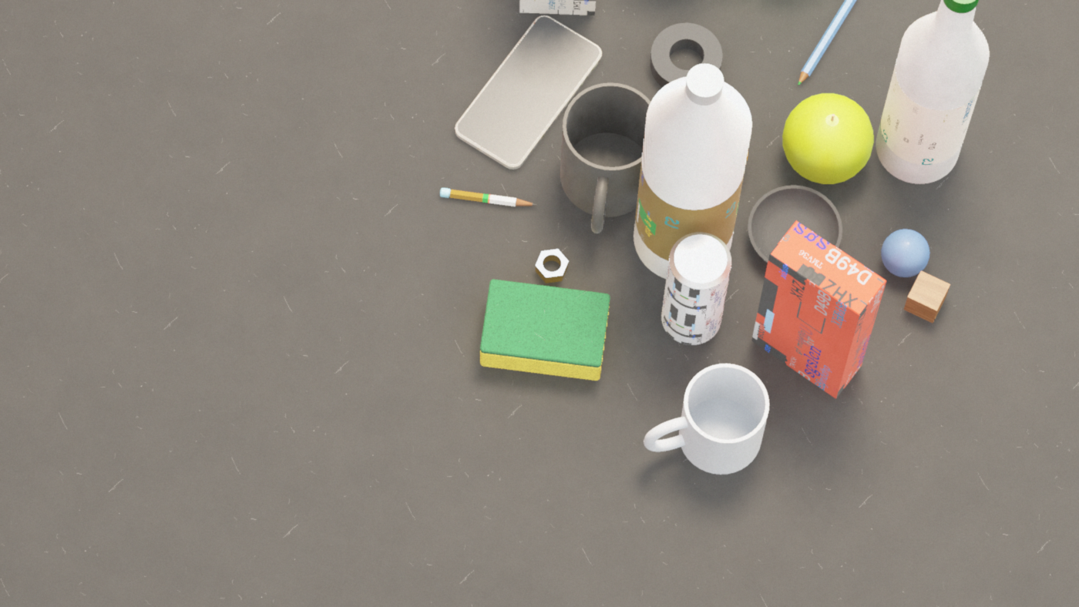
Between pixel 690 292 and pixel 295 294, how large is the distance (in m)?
0.366

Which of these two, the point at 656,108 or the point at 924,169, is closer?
the point at 656,108

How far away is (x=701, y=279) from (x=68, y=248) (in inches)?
22.71

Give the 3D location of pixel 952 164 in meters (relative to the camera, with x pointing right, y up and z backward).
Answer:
(0.372, 0.125, -2.911)

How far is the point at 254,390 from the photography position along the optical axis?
9.287 ft

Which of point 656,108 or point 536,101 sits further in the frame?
point 536,101

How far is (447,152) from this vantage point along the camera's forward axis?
9.591 feet

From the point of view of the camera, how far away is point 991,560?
278.2 centimetres

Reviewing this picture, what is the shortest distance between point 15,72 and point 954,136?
853mm

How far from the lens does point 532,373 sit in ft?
9.322

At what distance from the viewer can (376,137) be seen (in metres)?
2.928

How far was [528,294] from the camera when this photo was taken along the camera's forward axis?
2.830m

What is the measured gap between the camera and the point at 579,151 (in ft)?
9.586

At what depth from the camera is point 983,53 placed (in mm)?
2746

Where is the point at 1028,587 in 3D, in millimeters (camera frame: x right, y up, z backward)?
(420, -244, -2773)

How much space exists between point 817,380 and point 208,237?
0.557m
